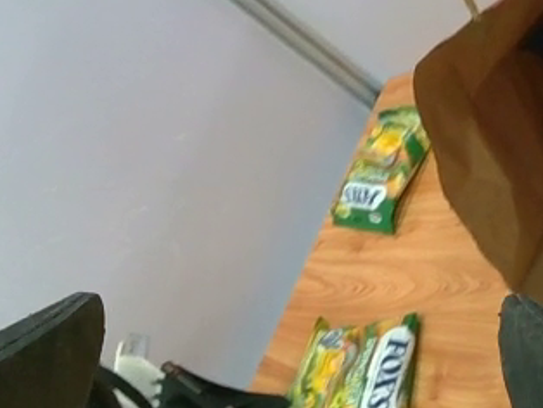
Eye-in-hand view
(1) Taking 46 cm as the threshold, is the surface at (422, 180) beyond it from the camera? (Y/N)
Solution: Y.
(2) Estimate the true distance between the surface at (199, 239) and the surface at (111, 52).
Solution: 25.9 cm.
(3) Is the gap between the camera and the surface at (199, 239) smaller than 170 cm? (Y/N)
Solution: Y.
